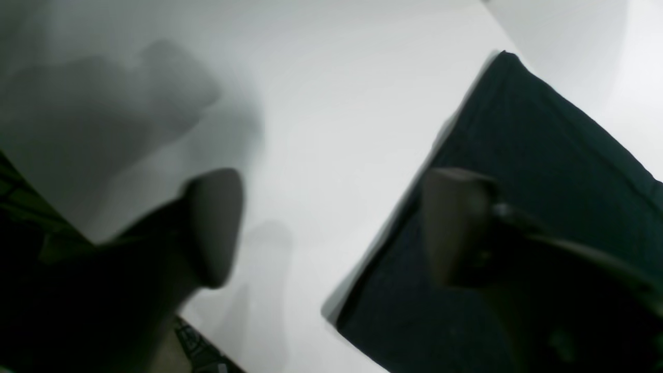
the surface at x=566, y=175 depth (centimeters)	27
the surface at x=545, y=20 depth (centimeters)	34
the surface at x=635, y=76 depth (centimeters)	33
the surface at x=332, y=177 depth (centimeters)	23
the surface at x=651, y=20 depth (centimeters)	38
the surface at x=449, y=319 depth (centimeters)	21
